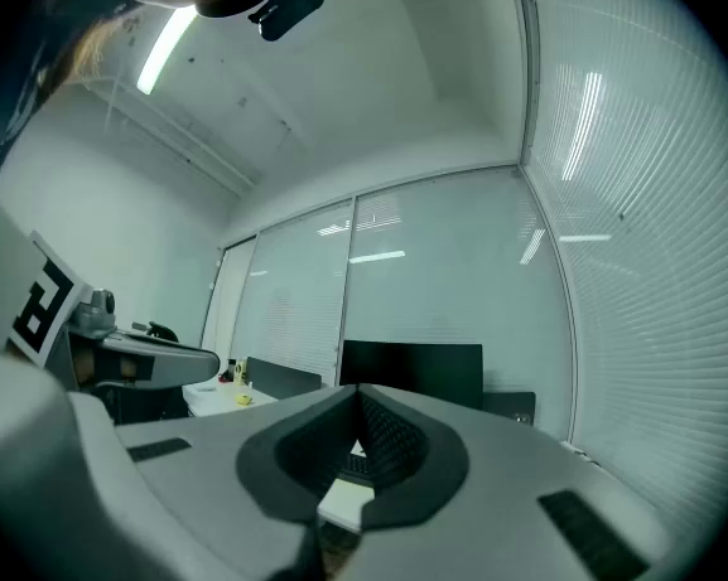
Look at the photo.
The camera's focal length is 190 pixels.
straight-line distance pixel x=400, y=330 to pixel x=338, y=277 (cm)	56.8
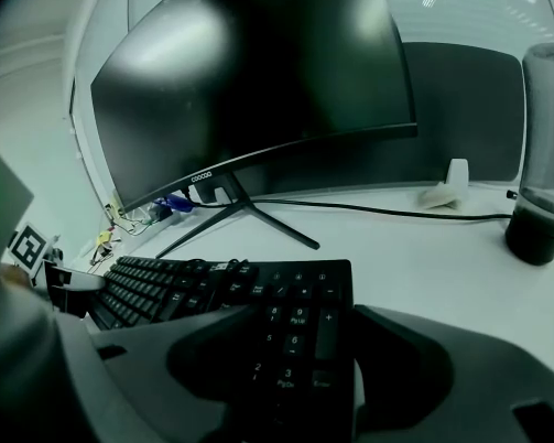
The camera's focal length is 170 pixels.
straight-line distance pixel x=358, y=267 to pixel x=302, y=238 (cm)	8.2
